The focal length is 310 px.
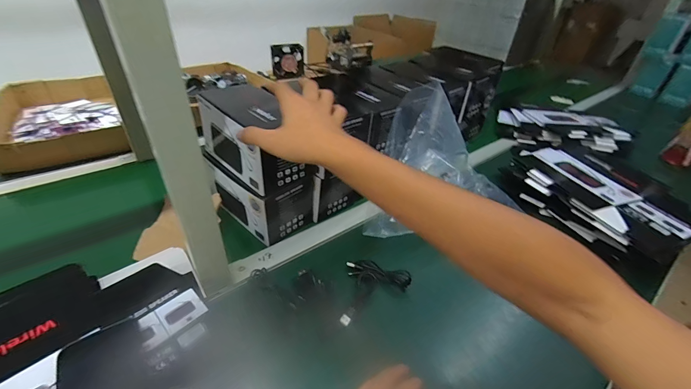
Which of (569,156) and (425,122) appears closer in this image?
(425,122)

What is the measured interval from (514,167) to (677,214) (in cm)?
29.2

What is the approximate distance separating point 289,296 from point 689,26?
2049 millimetres

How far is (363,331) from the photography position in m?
0.424

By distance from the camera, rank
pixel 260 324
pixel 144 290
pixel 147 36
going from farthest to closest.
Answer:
pixel 144 290
pixel 260 324
pixel 147 36

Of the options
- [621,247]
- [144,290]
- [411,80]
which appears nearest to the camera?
[144,290]

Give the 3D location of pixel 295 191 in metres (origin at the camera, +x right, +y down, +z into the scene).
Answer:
(-0.083, -0.005, 0.522)

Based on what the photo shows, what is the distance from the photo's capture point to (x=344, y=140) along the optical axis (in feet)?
1.046

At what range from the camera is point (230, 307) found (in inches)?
15.85

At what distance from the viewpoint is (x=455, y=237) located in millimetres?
284

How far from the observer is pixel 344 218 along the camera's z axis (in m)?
0.568

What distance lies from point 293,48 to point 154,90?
110.9 cm

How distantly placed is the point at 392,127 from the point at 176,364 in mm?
467

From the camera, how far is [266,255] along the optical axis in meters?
0.517

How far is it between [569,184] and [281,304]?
63.0 centimetres

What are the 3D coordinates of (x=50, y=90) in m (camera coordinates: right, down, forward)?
(-0.886, -0.312, 0.942)

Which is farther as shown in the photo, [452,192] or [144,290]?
[144,290]

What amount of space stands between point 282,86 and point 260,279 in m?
0.269

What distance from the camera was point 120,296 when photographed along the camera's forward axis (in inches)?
17.63

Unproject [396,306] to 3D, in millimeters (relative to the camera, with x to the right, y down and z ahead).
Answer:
(75, 166, 464)

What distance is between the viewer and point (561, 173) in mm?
677

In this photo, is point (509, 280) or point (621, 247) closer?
point (509, 280)

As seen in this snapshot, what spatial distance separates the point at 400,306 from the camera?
0.464m
